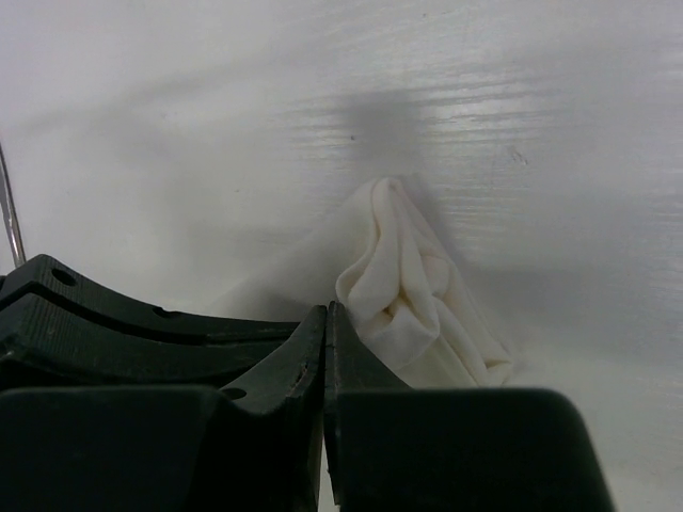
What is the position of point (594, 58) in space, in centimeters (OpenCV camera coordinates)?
(7.0, -5.6, 11.6)

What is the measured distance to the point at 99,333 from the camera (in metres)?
0.111

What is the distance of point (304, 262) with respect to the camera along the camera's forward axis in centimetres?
18.5

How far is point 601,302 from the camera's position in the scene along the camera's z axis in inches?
5.25

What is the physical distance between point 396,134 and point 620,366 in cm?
10.8

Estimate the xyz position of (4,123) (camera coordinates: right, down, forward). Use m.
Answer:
(-0.236, -0.095, 0.291)

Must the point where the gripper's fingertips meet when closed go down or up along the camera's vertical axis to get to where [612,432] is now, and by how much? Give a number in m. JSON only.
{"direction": "down", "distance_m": 0.040}

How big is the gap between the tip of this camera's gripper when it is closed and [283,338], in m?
0.019

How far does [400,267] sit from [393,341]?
0.025 meters

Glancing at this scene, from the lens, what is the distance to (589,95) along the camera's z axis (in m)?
0.119

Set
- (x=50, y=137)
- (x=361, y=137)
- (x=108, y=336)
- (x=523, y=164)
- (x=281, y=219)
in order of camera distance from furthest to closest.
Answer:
1. (x=50, y=137)
2. (x=281, y=219)
3. (x=361, y=137)
4. (x=523, y=164)
5. (x=108, y=336)

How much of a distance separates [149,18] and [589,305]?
0.221 m

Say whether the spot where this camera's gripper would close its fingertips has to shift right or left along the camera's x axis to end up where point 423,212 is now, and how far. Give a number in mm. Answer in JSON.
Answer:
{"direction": "right", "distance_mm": 34}

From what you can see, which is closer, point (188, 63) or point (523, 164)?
point (523, 164)

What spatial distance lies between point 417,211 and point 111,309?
0.104 m

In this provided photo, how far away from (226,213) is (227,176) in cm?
1.9

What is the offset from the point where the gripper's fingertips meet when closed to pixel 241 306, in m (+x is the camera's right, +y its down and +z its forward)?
(-0.047, 0.005, 0.066)

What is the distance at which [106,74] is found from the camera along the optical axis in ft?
0.729

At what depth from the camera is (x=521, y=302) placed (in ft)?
0.480

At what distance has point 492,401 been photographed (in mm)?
33

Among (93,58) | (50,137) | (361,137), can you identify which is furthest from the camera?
(50,137)

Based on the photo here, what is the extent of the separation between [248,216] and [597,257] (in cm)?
14.4

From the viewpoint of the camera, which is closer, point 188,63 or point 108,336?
point 108,336

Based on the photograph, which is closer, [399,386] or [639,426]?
[399,386]

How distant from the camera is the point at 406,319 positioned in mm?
140

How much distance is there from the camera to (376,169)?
0.160 meters

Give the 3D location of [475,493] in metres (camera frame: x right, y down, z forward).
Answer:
(0.009, 0.016, 0.029)
